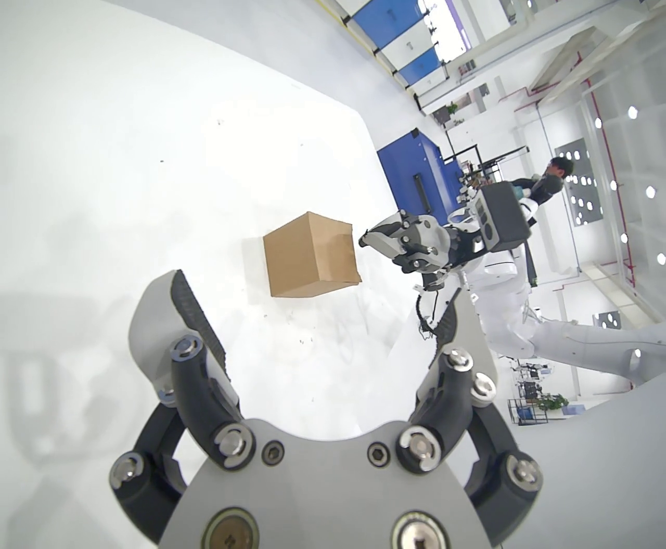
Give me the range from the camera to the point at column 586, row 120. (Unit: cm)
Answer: Around 473.2 cm.
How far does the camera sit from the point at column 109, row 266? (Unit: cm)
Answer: Around 18.5 cm.
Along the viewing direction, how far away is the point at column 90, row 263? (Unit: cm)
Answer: Around 17.6 cm.
